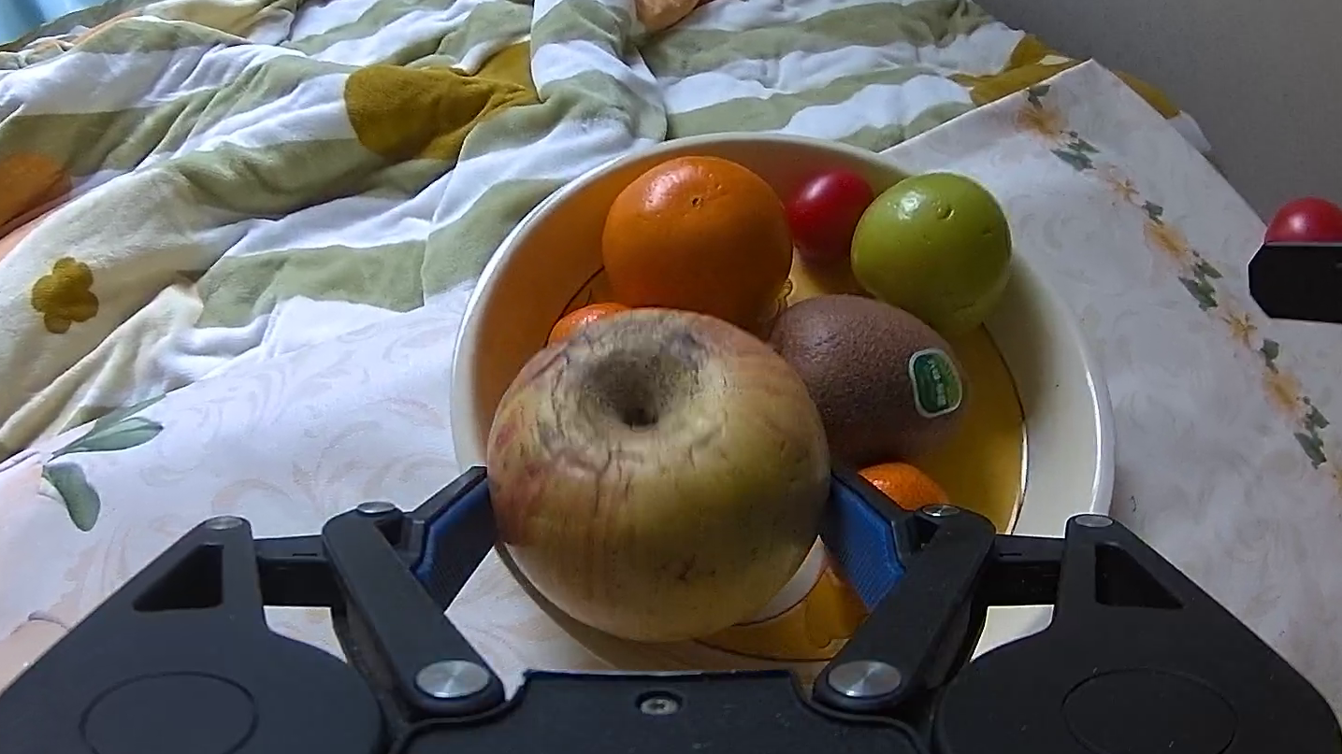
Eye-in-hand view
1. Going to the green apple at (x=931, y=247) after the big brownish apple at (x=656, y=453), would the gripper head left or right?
right
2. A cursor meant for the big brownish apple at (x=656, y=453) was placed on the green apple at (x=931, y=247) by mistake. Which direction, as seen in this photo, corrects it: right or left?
left
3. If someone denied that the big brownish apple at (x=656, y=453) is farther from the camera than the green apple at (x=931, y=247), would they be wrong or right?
right
